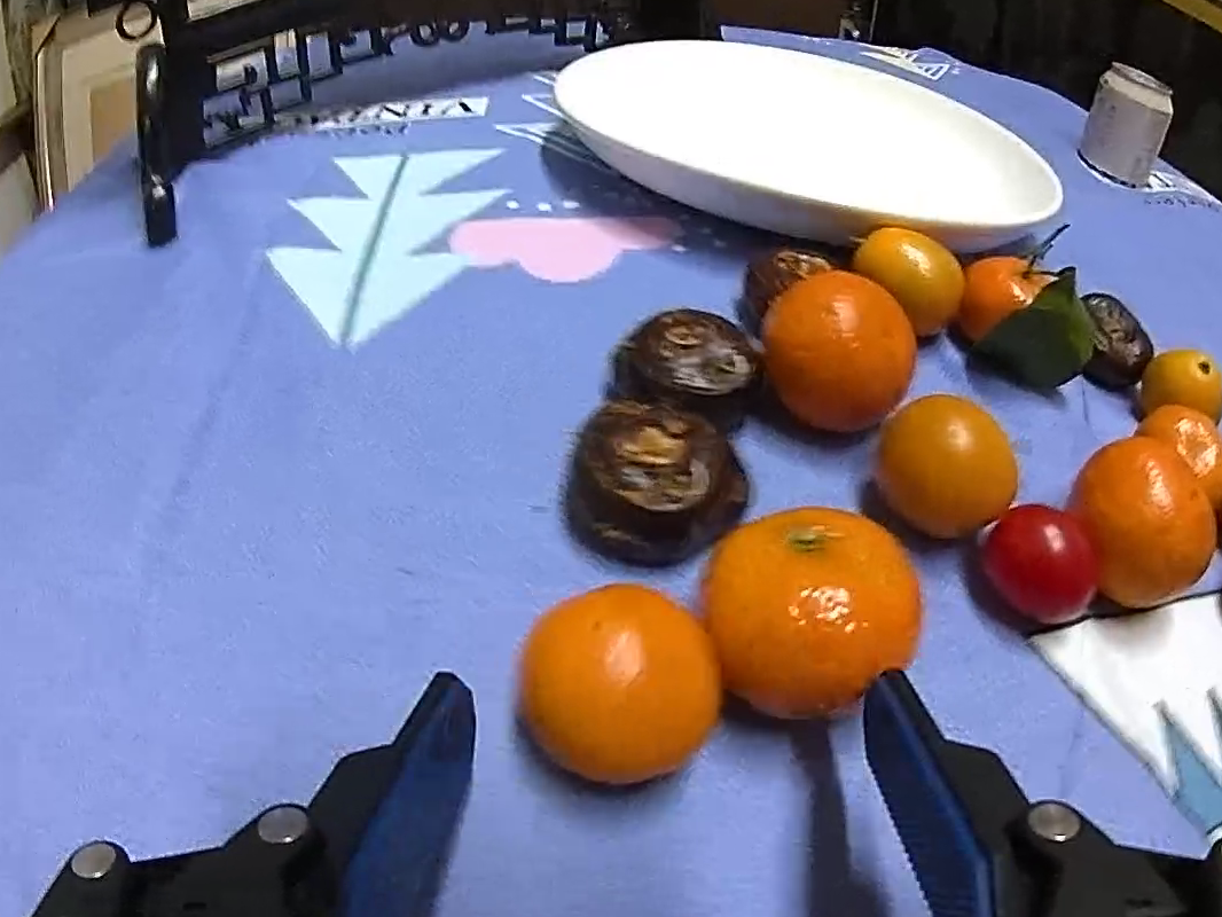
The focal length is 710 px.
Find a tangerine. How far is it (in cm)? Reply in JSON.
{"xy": [620, 683], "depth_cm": 11.4}
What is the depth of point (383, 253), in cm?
24.2
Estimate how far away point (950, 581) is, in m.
0.17
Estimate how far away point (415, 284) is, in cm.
22.9
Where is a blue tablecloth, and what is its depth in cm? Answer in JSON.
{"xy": [142, 465], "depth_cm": 16.6}
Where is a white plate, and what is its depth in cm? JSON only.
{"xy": [968, 196], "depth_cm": 32.0}
